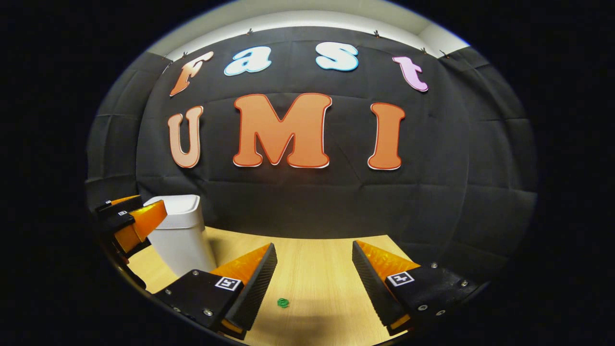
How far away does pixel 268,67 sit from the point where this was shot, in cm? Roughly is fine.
52
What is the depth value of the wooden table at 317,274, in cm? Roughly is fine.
44
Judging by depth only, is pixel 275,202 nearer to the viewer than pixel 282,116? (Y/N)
N
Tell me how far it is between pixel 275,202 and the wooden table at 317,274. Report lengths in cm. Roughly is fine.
40
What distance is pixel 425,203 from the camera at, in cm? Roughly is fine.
72
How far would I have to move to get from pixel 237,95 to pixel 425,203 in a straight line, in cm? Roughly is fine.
120
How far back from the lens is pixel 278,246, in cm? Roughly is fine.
63
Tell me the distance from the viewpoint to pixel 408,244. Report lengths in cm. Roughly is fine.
79
